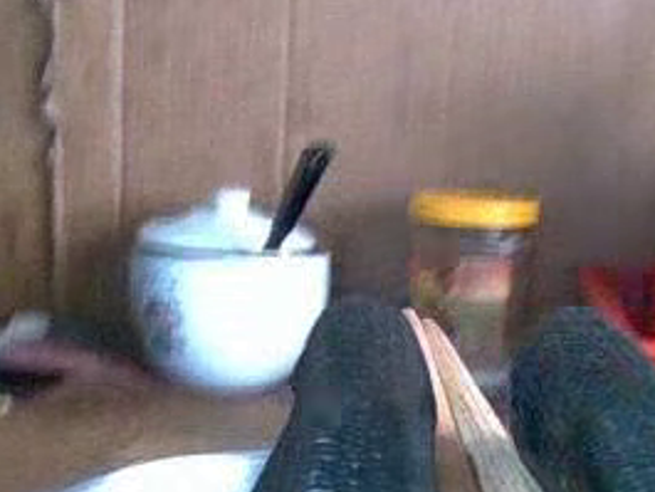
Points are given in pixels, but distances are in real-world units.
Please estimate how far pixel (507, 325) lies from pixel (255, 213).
0.165 m.

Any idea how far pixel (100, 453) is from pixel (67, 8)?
0.325 m.

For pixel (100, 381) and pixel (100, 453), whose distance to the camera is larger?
Pixel (100, 381).

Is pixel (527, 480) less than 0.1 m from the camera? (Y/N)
Y.

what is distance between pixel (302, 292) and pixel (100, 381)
0.131 m.

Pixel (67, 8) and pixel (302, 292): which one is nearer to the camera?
Pixel (302, 292).

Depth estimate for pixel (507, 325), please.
0.575 m.

